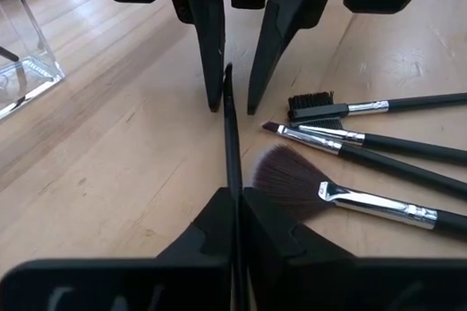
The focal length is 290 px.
Suppose the gripper picks items starting from the bottom of the frame and working up. Which of the angled liner brush seen at (370, 143) or the fan brush seen at (343, 194) does it pick first?
The fan brush.

Which side edge, left or right, would the angled liner brush seen at (370, 143) leave the frame through if it took the shortest horizontal path out?
Right.

